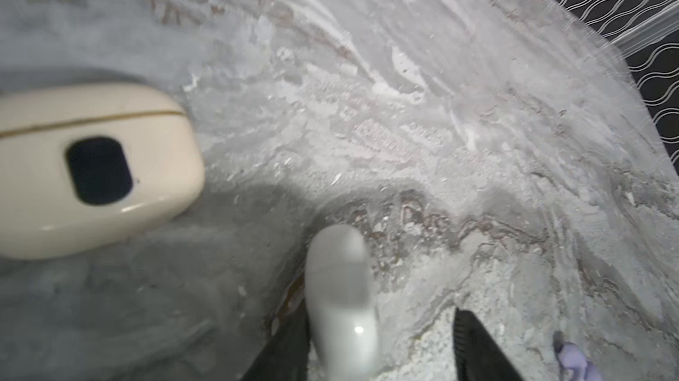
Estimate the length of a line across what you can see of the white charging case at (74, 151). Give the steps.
Physical span ≈ 4.5 cm
Opposite edges: (65, 87), (88, 249)
Span in pixels = √((88 - 65)² + (249 - 87)²) = 164 px
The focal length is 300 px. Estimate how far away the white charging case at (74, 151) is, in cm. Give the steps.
Depth = focal length × physical span / span in pixels = 300 × 4.5 / 164 = 8.2 cm
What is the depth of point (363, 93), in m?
0.18
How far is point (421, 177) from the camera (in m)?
0.19
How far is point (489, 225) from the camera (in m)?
0.21
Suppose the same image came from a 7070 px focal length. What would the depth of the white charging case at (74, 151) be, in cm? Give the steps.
Depth = focal length × physical span / span in pixels = 7070 × 4.5 / 164 = 194.0 cm
